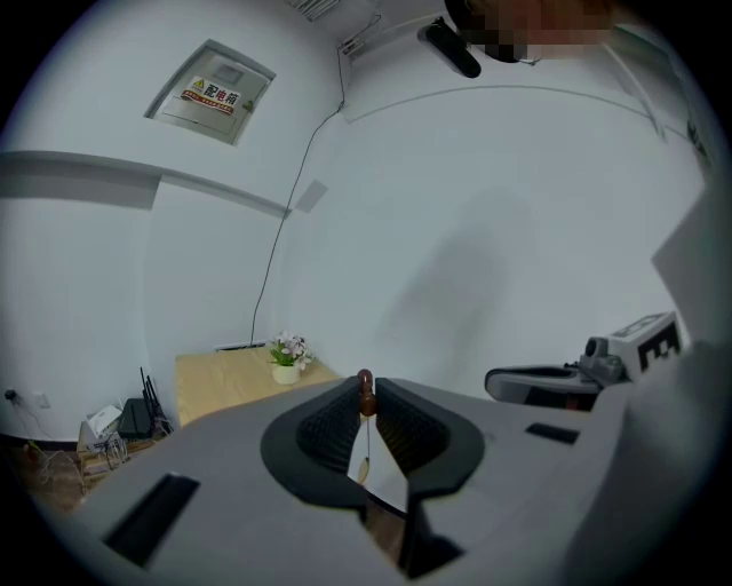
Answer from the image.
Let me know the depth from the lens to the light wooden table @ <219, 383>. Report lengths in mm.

430 mm.

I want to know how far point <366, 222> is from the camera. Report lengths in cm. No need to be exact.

69 cm.

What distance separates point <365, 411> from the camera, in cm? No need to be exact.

10 cm.

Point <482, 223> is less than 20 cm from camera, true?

No.

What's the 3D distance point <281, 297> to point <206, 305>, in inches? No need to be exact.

15 in.

